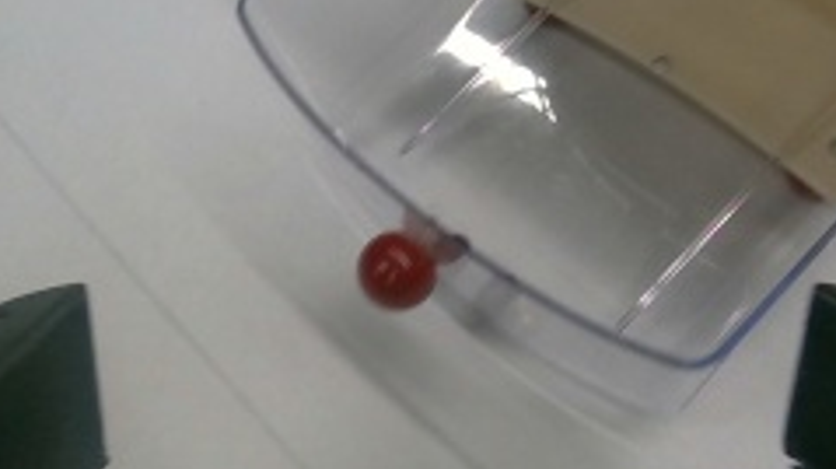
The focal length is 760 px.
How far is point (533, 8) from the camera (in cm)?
23.5
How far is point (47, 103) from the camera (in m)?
0.239
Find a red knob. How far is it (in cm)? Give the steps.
Pixel: (397, 264)
Edges: (361, 254), (433, 290)
Size in the image = sqrt((433 - 361)^2 + (290 - 254)^2) = 80 px
Actual size ≈ 1.7 cm
Distance = focal length * actual size / size in the image = 760 * 1.7 / 80 = 16.1 cm
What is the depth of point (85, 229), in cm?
21.5
